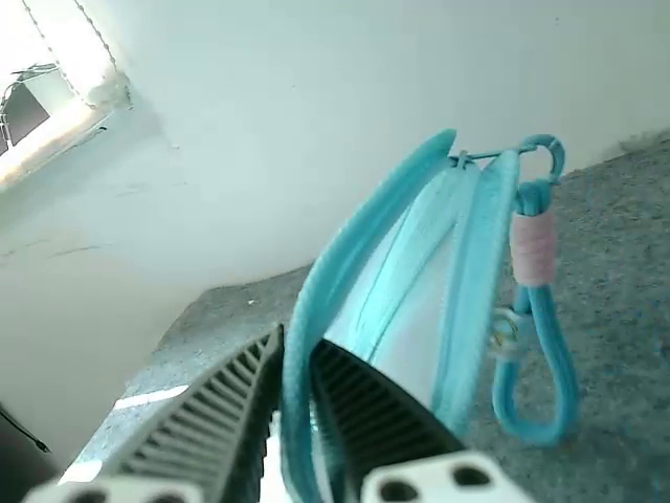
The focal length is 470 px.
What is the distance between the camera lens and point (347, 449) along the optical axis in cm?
8.5

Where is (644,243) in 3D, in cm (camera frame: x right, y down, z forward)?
(20.5, -0.7, 31.3)

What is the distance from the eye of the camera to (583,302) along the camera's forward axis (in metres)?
0.296

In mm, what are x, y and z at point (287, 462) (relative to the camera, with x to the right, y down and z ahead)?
(-11, 49, 111)

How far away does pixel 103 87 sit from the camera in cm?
46.6

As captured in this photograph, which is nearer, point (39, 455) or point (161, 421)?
point (161, 421)

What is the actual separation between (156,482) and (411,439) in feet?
0.142

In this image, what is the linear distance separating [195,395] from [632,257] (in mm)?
307

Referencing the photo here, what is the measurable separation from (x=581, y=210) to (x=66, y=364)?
0.747 m

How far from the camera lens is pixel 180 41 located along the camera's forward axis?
432 millimetres

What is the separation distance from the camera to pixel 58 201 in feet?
1.878

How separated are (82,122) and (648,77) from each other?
0.502m

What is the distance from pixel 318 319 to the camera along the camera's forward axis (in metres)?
0.120

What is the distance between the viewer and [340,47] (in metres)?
0.398

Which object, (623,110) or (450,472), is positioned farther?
(623,110)

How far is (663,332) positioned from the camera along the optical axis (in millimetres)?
251

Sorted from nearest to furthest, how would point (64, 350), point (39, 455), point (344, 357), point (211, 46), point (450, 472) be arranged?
point (450, 472), point (344, 357), point (211, 46), point (64, 350), point (39, 455)

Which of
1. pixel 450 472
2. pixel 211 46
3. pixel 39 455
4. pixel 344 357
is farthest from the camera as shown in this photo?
pixel 39 455

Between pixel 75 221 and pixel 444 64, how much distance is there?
0.465m

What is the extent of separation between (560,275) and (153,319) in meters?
0.511

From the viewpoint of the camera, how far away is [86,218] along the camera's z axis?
1.884 ft

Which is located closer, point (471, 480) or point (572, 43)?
point (471, 480)

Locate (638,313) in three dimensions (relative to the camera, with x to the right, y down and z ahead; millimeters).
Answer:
(172, 34, 269)
